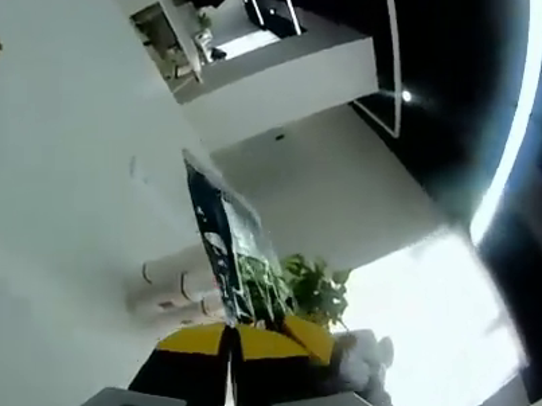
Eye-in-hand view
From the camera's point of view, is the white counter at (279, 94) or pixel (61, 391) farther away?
white counter at (279, 94)
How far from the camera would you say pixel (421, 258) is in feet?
8.2
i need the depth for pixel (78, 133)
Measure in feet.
1.0
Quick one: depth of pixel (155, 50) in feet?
9.1
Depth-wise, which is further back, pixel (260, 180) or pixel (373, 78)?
pixel (260, 180)
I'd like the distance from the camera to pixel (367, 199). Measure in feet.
9.7
